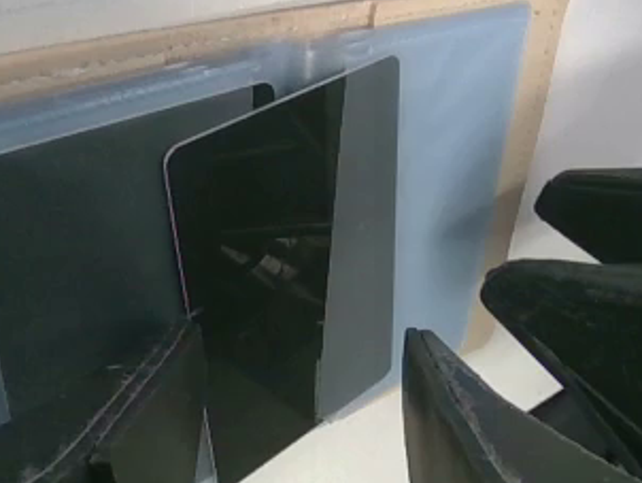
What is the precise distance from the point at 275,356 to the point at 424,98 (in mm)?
62

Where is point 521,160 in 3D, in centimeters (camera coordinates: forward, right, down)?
(21.3, 5.2, -2.1)

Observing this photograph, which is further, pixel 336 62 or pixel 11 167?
pixel 336 62

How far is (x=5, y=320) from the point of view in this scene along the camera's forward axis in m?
0.13

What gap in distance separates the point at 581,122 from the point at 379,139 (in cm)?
8.8

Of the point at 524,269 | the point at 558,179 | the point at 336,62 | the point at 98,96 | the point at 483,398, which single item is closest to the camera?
the point at 483,398

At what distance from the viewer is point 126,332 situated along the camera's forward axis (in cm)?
14.3

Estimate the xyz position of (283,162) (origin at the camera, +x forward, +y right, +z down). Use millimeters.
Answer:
(152, -7, -14)

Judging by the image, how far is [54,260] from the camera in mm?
127

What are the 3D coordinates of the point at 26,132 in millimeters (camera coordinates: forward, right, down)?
(117, -41, -15)

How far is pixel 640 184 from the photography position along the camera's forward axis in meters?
0.20

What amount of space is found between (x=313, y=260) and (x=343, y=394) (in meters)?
0.04

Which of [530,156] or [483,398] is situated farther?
[530,156]

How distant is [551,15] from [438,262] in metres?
0.06

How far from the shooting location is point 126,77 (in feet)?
0.42

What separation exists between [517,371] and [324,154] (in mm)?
144

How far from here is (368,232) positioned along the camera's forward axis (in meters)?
0.18

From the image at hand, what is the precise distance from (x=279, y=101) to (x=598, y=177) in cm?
10.0

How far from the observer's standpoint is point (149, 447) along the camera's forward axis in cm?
10.8

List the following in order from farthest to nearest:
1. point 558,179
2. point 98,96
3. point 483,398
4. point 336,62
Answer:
point 558,179 > point 336,62 > point 98,96 > point 483,398

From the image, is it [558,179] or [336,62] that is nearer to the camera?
[336,62]

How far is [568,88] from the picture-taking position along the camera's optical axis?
0.720 ft

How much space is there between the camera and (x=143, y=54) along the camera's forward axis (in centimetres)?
13.2
